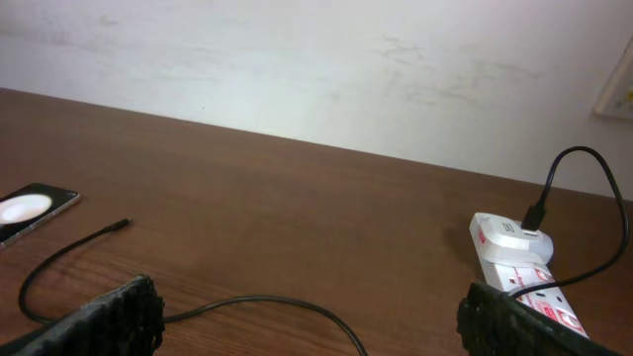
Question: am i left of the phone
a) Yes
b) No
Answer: b)

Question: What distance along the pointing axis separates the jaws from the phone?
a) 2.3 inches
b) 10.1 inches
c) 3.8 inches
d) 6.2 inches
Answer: b)

